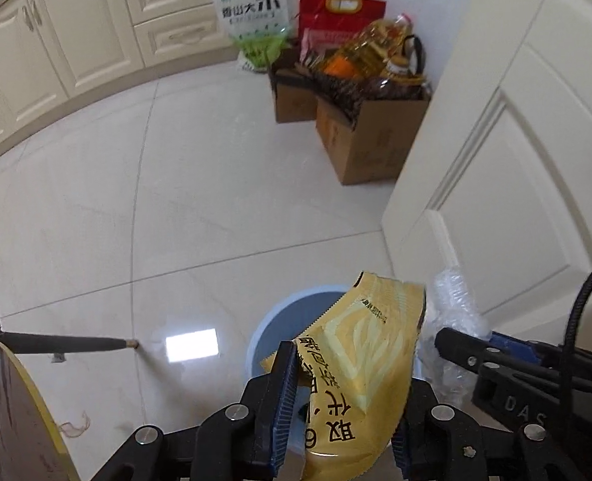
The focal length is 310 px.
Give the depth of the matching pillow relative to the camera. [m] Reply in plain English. I don't see the matching pillow anywhere in the frame.
Tell me the distance from the camera to the yellow wrapper. [m] Reply in plain English. It's 0.085m away.
depth of the point at [356, 368]
[m] Reply in plain English. Depth: 0.087m.
